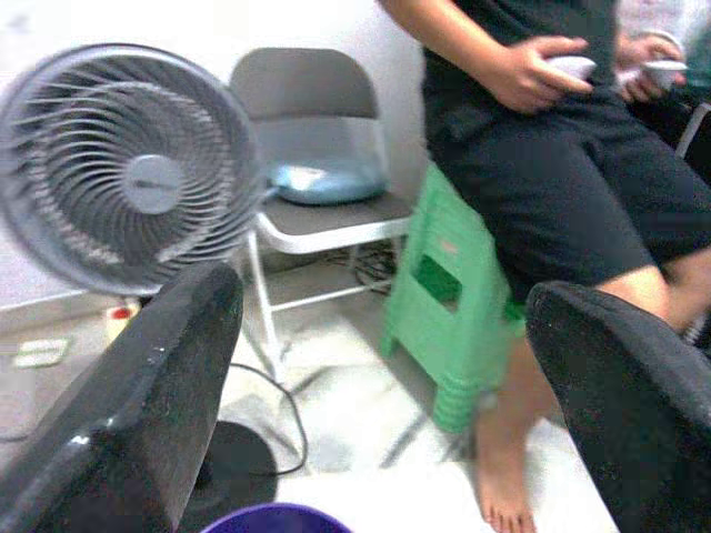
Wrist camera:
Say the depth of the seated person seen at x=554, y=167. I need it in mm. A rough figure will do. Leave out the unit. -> 655
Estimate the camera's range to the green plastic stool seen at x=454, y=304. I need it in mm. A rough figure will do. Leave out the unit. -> 916
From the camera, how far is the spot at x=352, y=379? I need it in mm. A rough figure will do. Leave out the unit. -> 1156
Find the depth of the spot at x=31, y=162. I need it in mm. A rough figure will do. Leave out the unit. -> 418
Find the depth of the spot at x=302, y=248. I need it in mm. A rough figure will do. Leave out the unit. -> 930
